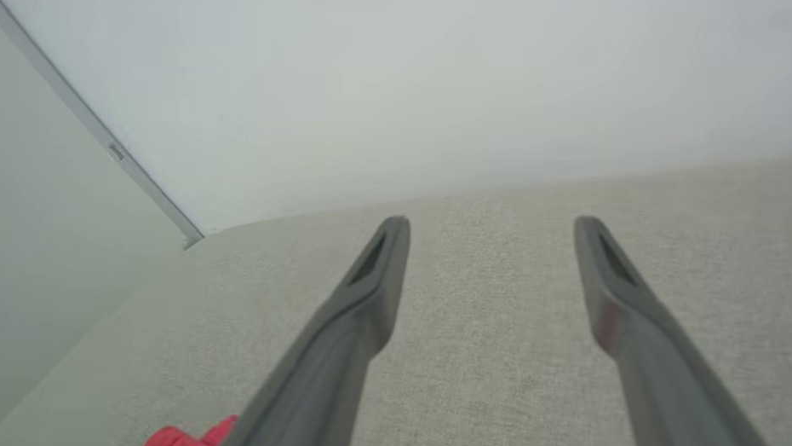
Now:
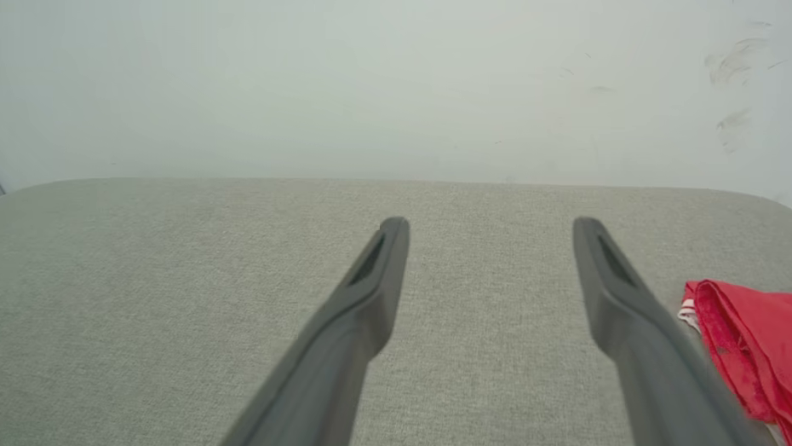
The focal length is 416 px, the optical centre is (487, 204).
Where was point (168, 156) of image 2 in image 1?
[312, 186]
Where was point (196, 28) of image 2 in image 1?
[307, 62]
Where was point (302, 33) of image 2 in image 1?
[401, 41]
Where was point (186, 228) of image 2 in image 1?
[319, 277]
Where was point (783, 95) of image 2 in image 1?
out of view
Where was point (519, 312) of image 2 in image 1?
hidden
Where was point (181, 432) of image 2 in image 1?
out of view
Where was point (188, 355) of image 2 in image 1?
hidden
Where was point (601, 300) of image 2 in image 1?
on the gripper
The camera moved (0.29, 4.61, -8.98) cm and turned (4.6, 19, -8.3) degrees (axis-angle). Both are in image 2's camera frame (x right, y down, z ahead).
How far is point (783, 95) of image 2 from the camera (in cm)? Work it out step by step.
In image 1: out of view, so can't triangulate
Estimated depth ≈ 61.6 cm
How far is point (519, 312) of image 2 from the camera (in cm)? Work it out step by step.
In image 1: hidden, so can't triangulate
Estimated depth ≈ 32.0 cm
